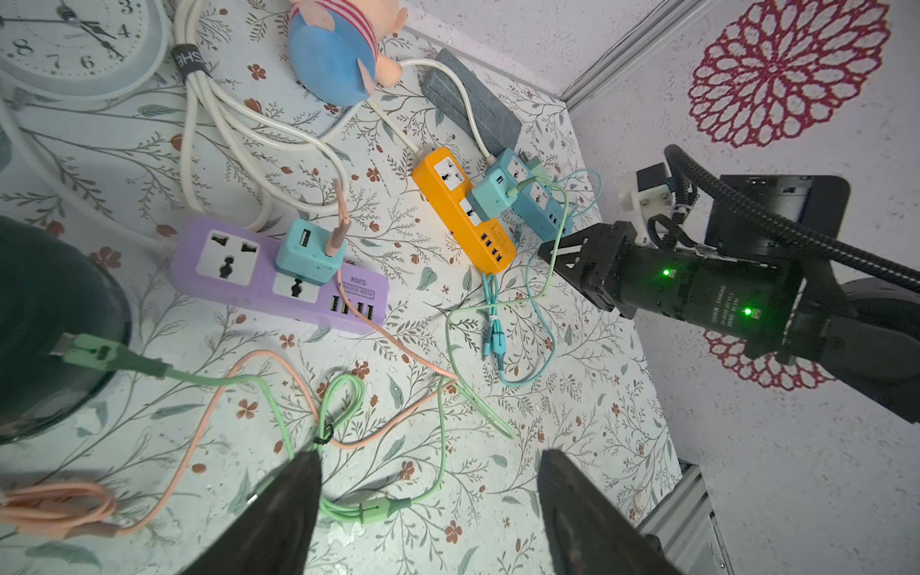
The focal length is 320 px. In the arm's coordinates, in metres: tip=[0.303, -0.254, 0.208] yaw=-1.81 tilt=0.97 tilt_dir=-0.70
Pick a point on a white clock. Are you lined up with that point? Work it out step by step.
White clock: pixel (75, 40)
Going straight down, the gripper lands at: (299, 434)
Offset right in the picture ≈ -0.170 m
Offset up in the picture ≈ 0.212 m
Picture right, in the arm's axes = (cos(yaw), sin(yaw)) = (cos(-1.81), sin(-1.81)) = (-0.237, -0.972)
Picture up, in the arm's axes = (-sin(yaw), cos(yaw)) = (0.972, -0.237)
Move = offset right × picture right + offset up × picture up = -0.170 × (-0.237, -0.972) + 0.212 × (0.972, -0.237) = (0.246, 0.115) m
Goal = tip + move = (0.303, -0.254) + (0.246, 0.115) = (0.549, -0.139) m
Distance to move = √(0.246² + 0.115²) = 0.272 m
Lined up (within 0.02 m)? 0.272 ≥ 0.02, so no
